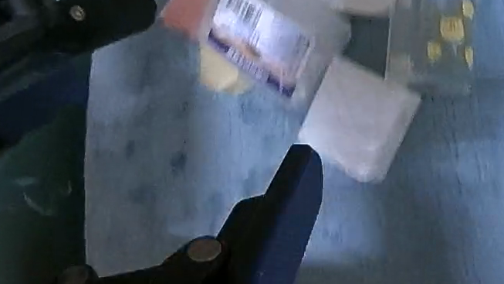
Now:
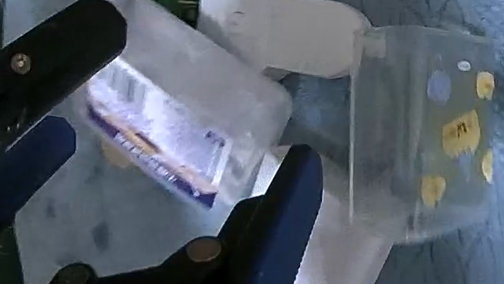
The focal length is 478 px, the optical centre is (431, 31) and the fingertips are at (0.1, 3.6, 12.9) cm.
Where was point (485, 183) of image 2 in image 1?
[468, 70]
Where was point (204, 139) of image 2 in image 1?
[296, 43]
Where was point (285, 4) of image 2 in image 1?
out of view
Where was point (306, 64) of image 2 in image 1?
[364, 2]
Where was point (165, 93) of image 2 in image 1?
[274, 14]
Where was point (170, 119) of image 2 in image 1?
[274, 32]
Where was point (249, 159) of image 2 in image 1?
[321, 61]
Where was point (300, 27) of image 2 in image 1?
out of view
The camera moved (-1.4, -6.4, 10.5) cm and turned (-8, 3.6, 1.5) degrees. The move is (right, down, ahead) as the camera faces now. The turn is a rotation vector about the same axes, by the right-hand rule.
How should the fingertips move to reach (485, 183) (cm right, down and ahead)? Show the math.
Match in image 1: (468, 70)
Lens distortion: small
Without the rotation = (468, 70) rotated by (8, -3.6, -1.5) degrees = (438, 3)
Disparity in y = 3 − 183 = -180 px
Pixels from centre = 3 − 31 = -28 px
Depth = (focal length × move down − pixels from centre × move ahead) / disparity = (478 × (-6.4) − (-28) × 10.5) / (-180) = (-3059.2 − (-294)) / (-180) = -2765.2 / (-180) = 15.4 cm
Right of the camera ≈ 1.8 cm
Down from the camera ≈ 5.1 cm
From the fingertips = (right, down, depth) − fingertips = (1.8, 5.1, 15.4) − (0.1, 3.6, 12.9) = (1.7, 1.5, 2.5) cm
If I closed now, would that point be between the fingertips? no
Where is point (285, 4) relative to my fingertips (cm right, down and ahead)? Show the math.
Match in image 1: out of view, so can't triangulate
Depth by eye ≈ 17.4 cm
Right of the camera ≈ -5.5 cm
Down from the camera ≈ -1.0 cm
From the fingertips = (right, down, depth) − fingertips = (-5.5, -1.0, 17.4) − (0.1, 3.6, 12.9) = (-5.6, -4.6, 4.5) cm
If I closed now, would that point be between the fingertips? no
